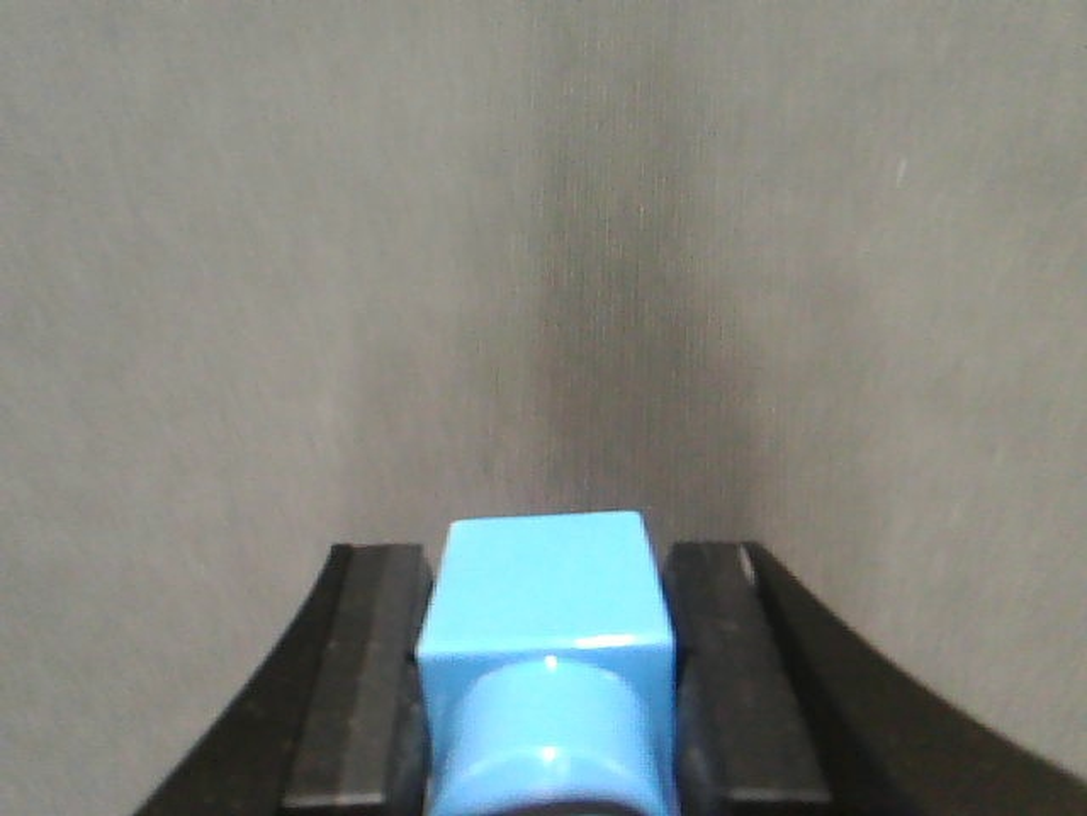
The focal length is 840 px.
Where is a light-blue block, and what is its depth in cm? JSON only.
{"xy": [546, 650], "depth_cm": 8.9}
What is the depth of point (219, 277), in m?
0.300
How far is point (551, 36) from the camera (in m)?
0.311
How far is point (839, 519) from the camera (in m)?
0.273
